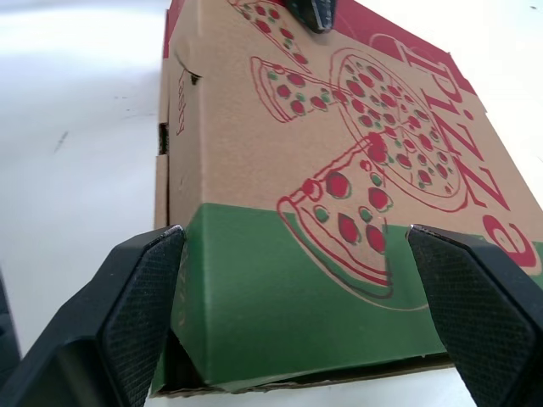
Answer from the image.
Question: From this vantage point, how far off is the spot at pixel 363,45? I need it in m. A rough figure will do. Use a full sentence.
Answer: The estimated depth of the spot at pixel 363,45 from the camera is 0.20 m.

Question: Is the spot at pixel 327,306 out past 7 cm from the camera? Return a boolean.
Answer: true

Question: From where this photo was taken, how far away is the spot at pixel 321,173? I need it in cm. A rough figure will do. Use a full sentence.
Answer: In camera coordinates, the spot at pixel 321,173 has a depth of 12 cm.

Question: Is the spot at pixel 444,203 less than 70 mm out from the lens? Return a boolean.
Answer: false

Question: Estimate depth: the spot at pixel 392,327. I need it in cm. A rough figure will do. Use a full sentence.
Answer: The range from the camera to the spot at pixel 392,327 is 11 cm.

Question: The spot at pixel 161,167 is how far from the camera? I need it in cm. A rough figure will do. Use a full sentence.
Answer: The camera is separated from the spot at pixel 161,167 by 14 cm.

